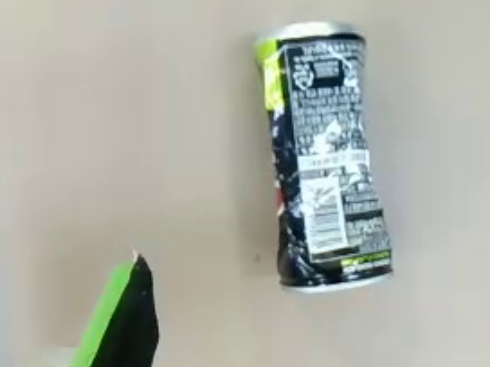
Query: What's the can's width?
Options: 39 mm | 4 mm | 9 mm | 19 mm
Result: 39 mm
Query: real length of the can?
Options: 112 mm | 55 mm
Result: 112 mm
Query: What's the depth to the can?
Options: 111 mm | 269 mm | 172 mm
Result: 269 mm
